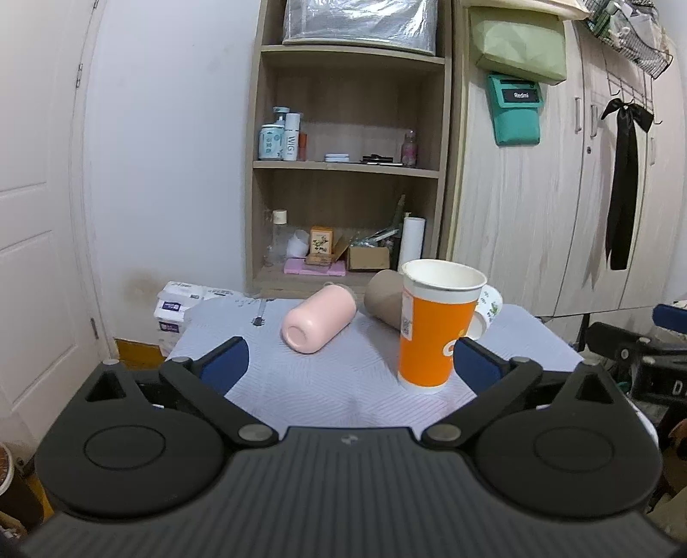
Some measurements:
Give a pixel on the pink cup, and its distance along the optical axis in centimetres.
320,317, 38 cm
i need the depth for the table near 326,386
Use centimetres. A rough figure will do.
33 cm.
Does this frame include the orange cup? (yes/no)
Yes.
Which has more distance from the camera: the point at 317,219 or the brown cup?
The point at 317,219.
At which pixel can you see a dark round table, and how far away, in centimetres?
Dark round table not found.
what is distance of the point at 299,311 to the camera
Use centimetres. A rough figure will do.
37 cm.
